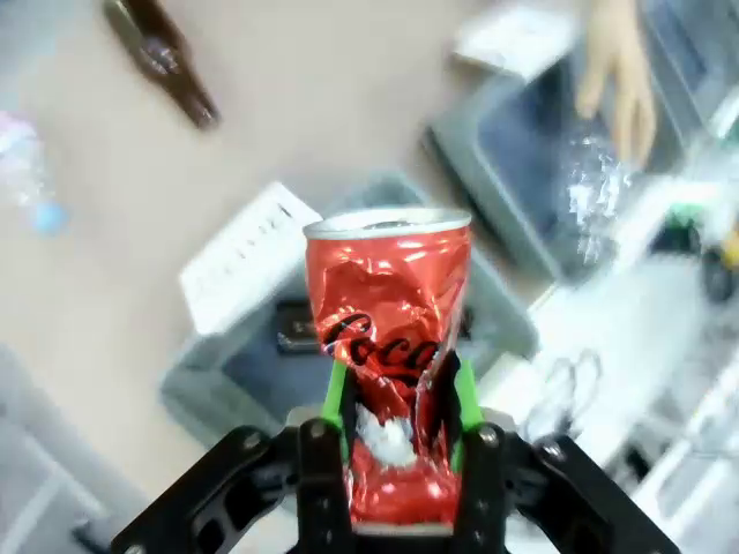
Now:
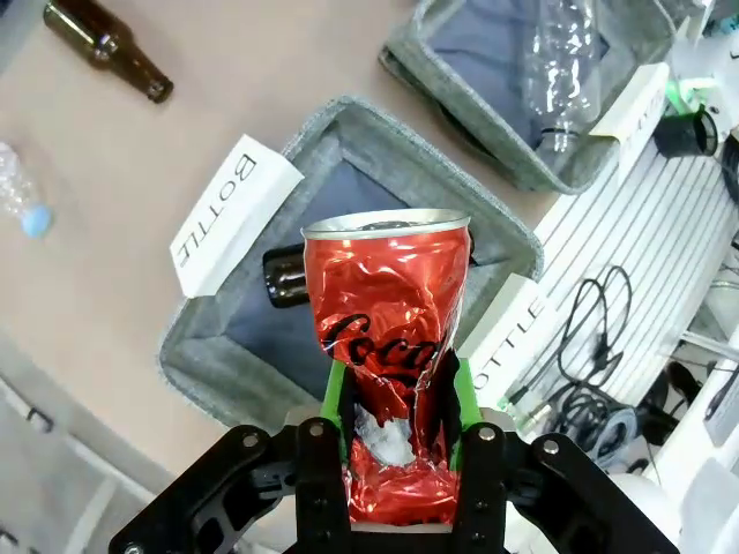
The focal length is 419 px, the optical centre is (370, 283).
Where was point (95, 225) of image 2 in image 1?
[108, 235]
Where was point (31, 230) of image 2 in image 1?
[41, 225]
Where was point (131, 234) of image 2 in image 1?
[143, 253]
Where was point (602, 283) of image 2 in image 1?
[574, 363]
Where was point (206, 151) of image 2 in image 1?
[235, 188]
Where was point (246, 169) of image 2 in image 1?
[278, 218]
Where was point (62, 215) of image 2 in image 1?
[75, 216]
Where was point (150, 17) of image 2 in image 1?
[204, 37]
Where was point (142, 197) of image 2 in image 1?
[162, 219]
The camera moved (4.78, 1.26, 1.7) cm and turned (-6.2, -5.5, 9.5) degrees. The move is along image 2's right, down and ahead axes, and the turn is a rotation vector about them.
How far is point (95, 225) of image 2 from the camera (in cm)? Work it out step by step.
Same point in image 1: (108, 235)
Lens distortion: too large to triangulate
Depth: about 36.3 cm
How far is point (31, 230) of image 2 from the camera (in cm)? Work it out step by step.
Same point in image 1: (41, 225)
Lens distortion: too large to triangulate
Depth: about 32.0 cm
